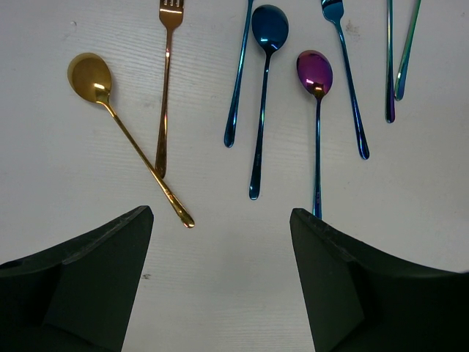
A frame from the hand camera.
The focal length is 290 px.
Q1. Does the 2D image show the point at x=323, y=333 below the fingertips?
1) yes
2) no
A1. 1)

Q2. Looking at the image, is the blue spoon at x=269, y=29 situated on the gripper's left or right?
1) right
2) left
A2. 1)

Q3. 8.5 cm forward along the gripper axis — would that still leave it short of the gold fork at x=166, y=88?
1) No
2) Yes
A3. 2)

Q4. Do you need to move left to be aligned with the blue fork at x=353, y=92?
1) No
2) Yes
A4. 1)

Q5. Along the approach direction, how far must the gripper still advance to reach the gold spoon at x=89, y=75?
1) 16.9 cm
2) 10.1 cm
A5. 1)

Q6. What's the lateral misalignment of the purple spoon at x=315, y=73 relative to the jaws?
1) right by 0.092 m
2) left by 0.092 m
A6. 1)

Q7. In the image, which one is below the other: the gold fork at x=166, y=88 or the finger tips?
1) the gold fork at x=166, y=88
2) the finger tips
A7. 2)

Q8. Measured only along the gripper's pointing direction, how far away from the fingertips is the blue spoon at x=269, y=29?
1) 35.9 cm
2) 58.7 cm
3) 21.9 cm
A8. 3)

